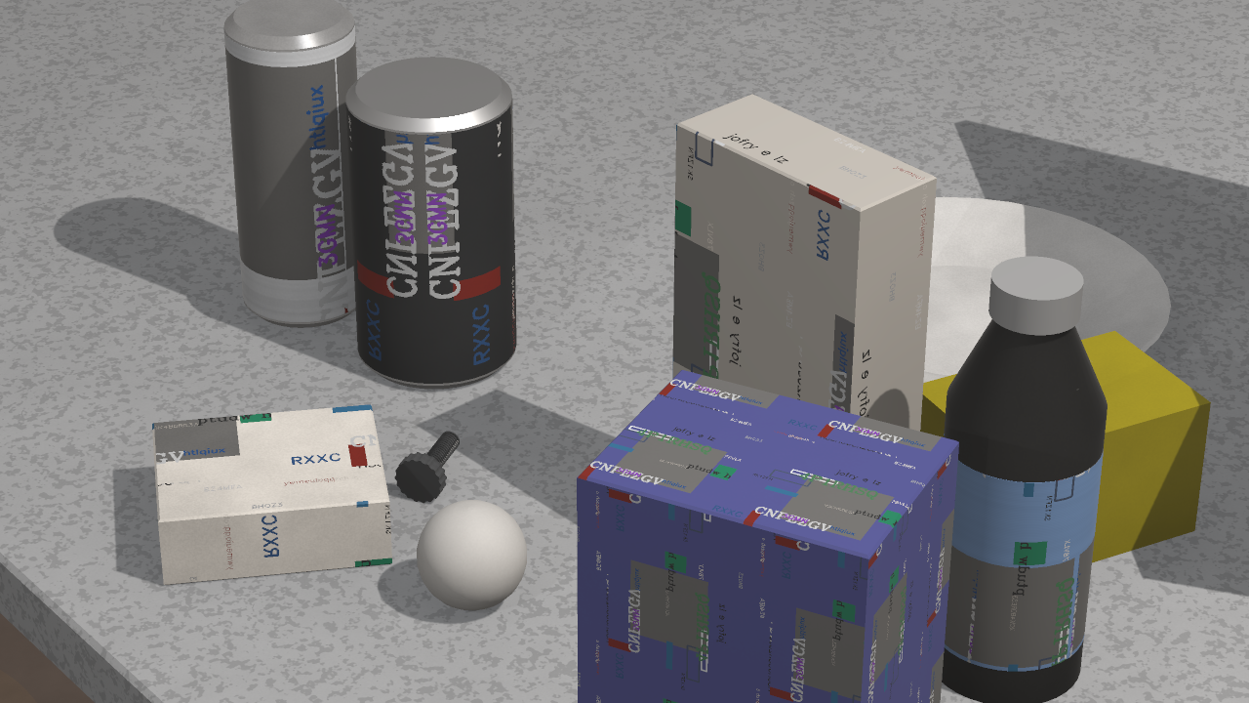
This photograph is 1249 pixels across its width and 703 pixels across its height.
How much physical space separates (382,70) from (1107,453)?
329 mm

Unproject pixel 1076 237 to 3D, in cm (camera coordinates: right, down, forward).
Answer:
(19.8, -5.0, 126.2)

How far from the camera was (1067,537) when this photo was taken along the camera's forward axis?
96.6 cm

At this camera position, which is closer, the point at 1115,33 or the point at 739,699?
the point at 739,699

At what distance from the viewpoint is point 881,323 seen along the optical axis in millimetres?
986

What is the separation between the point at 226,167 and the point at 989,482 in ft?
1.707

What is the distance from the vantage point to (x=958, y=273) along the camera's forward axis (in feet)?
4.128

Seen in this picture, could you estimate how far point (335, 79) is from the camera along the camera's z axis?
1.170 meters

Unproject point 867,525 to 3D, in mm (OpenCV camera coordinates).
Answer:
(67, 48, 794)

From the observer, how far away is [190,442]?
108.8 cm

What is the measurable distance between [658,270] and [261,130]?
0.641 feet

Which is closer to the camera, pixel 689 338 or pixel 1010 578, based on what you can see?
pixel 1010 578

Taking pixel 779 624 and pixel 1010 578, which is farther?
pixel 1010 578

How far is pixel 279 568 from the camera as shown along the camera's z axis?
1061mm

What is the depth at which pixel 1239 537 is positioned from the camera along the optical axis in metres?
1.088

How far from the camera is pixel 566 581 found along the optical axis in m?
1.061

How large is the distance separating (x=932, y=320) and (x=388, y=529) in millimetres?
281
